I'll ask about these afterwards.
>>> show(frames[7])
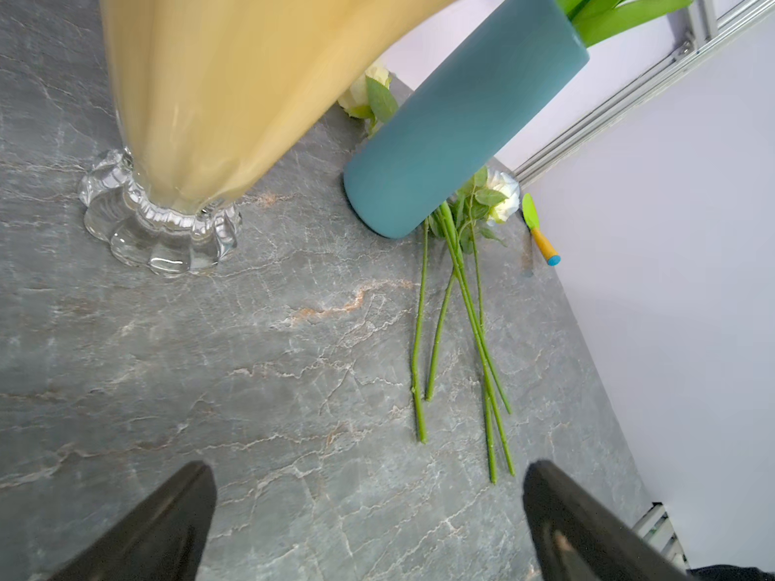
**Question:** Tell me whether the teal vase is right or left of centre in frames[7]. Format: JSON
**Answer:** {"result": "right"}

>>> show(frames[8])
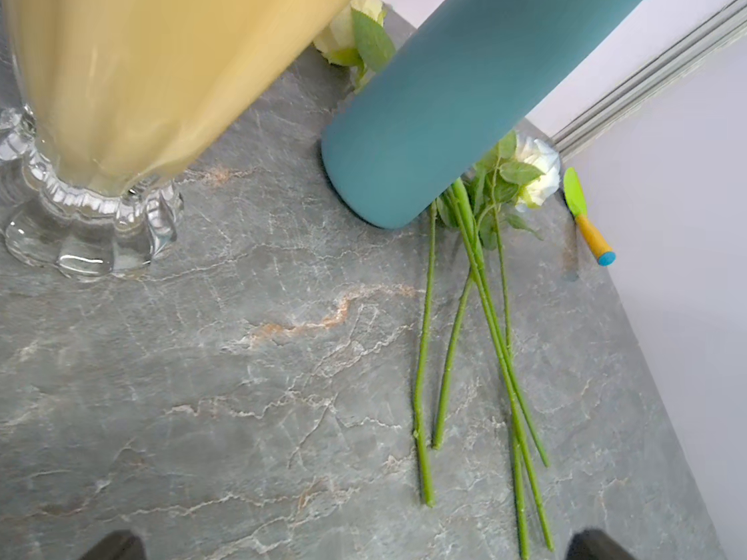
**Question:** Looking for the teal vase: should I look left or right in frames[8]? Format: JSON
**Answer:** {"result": "right"}

